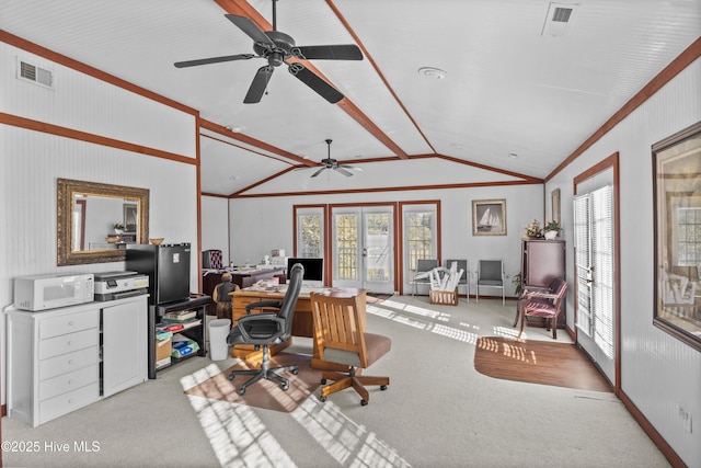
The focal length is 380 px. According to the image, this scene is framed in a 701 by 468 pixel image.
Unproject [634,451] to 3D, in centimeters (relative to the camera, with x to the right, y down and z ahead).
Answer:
(190, 145, 256)

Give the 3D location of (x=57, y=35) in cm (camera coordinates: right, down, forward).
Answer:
(-245, -166, 321)

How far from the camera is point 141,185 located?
4352mm

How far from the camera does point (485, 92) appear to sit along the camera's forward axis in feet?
12.3

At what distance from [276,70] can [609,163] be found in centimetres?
344

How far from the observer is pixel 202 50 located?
3562mm

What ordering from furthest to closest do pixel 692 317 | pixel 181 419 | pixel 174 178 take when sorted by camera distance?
pixel 174 178 → pixel 181 419 → pixel 692 317

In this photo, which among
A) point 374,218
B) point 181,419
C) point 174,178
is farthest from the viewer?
point 374,218

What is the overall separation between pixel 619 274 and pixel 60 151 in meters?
5.17

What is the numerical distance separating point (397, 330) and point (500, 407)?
8.27ft

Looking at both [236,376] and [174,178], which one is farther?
[174,178]

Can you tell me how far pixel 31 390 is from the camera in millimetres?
2965

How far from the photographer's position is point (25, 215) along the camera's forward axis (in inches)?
129

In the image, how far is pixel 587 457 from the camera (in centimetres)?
249

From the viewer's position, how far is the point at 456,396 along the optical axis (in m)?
3.41

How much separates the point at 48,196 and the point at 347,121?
12.9 ft

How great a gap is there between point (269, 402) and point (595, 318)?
3.49 m

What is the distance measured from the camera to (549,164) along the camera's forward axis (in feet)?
20.4

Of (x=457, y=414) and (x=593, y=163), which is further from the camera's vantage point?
(x=593, y=163)

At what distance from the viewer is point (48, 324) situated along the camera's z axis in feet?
9.96

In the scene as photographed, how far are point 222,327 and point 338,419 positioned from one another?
2044 mm

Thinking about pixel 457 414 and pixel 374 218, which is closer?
pixel 457 414

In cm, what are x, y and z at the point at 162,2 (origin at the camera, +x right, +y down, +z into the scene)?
(-138, -169, 281)
